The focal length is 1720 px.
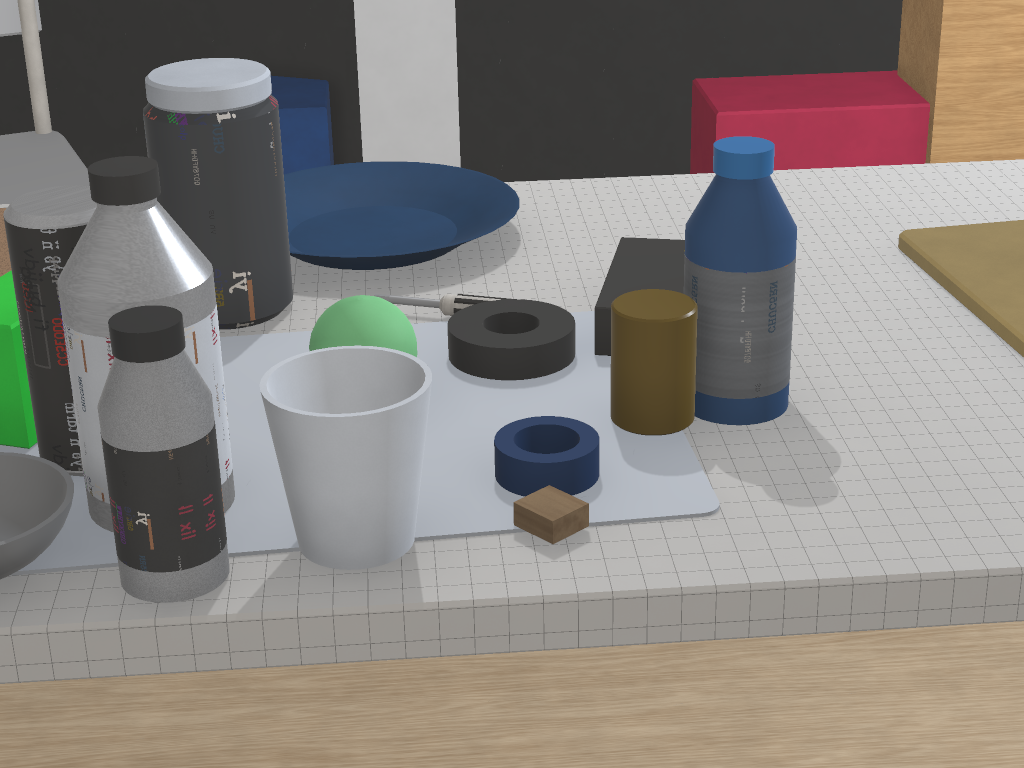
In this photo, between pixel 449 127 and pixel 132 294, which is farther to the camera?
pixel 449 127

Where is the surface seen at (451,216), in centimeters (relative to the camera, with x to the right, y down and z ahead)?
(-4.1, -11.4, 117.6)

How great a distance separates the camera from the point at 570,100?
357.3 cm

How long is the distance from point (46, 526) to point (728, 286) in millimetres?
346

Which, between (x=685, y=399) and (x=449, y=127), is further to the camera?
(x=449, y=127)

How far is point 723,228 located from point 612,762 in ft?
4.480

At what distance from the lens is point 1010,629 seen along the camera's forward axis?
2.351 metres

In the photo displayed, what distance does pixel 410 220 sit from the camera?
3.848ft

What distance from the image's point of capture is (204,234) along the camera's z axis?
983 mm

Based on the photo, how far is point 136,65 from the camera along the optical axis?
393.2 cm

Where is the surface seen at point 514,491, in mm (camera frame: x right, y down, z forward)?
(1, 51, 816)

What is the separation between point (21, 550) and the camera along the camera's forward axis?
28.72 inches

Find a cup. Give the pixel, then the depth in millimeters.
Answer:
[351,454], 723 millimeters

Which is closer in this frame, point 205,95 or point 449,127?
point 205,95

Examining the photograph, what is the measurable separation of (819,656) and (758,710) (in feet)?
0.506

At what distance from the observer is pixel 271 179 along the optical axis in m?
0.991

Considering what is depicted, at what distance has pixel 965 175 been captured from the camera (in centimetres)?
125.1

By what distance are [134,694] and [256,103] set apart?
4.733 ft
